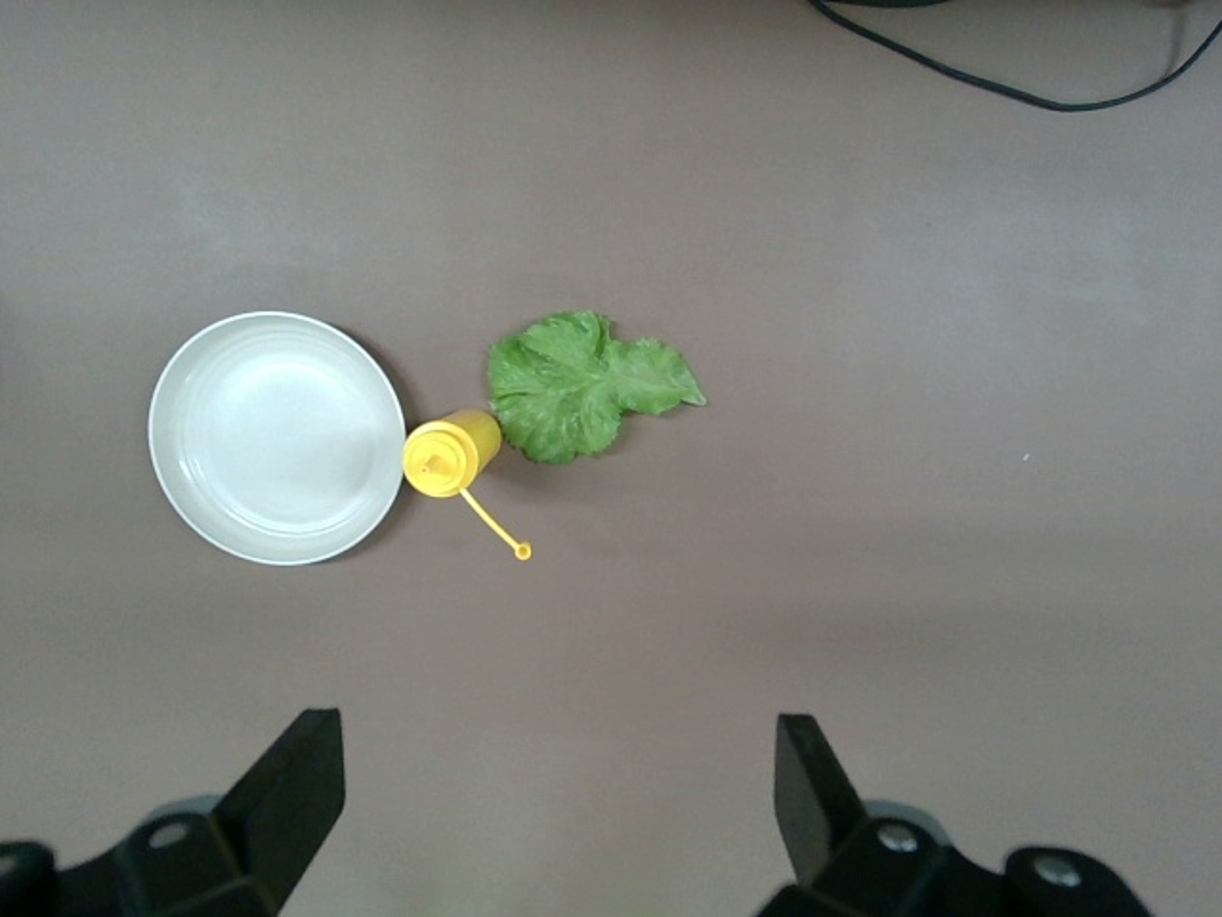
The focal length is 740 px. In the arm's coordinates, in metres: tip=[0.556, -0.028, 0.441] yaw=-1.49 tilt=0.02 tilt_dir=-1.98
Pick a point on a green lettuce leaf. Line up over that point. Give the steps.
Green lettuce leaf: pixel (566, 381)
Where the gripper would land: (589, 467)
Offset right in the picture ~ -0.016 m
Offset up in the picture ~ 0.071 m
Picture right, in the arm's axes = (cos(yaw), sin(yaw)) = (cos(-1.49), sin(-1.49)) = (0.081, -0.997)
Picture up, in the arm's axes = (-sin(yaw), cos(yaw)) = (0.997, 0.081)
Move = offset right * picture right + offset up * picture up = -0.016 * (0.081, -0.997) + 0.071 * (0.997, 0.081) = (0.069, 0.022) m
Goal = tip + move = (0.556, -0.028) + (0.069, 0.022) = (0.625, -0.006) m
Length of the move = sqrt(0.069**2 + 0.022**2) = 0.072 m
Lined up already (within 0.02 m)? 0.072 >= 0.02, so no
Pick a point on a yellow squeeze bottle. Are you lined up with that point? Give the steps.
Yellow squeeze bottle: pixel (447, 449)
Where the gripper would land: (589, 467)
Offset right in the picture ~ -0.084 m
Offset up in the picture ~ 0.032 m
Picture right, in the arm's axes = (cos(yaw), sin(yaw)) = (cos(-1.49), sin(-1.49)) = (0.081, -0.997)
Picture up, in the arm's axes = (-sin(yaw), cos(yaw)) = (0.997, 0.081)
Move = offset right * picture right + offset up * picture up = -0.084 * (0.081, -0.997) + 0.032 * (0.997, 0.081) = (0.025, 0.086) m
Goal = tip + move = (0.556, -0.028) + (0.025, 0.086) = (0.581, 0.058) m
Length of the move = sqrt(0.025**2 + 0.086**2) = 0.090 m
Lined up (within 0.02 m)? 0.090 >= 0.02, so no
